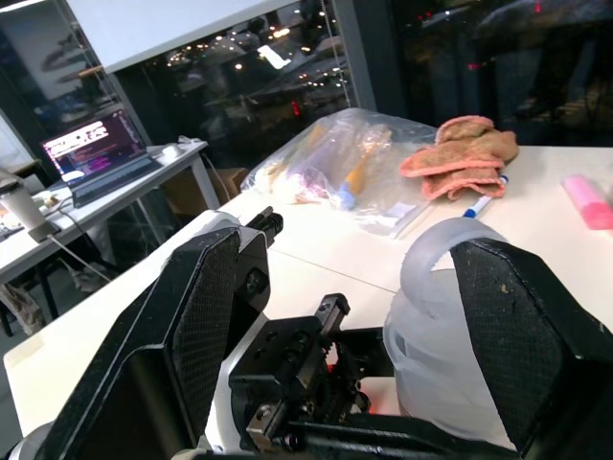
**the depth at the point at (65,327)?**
Approx. 63.3 cm.

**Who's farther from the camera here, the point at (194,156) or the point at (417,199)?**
The point at (194,156).

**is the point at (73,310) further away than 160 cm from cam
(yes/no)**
No.

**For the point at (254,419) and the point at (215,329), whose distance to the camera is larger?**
The point at (254,419).

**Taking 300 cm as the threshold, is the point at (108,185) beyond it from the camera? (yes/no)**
No.

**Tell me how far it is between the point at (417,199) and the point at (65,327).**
Approx. 62.2 cm.

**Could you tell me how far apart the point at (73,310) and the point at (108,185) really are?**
Approx. 96.2 cm.

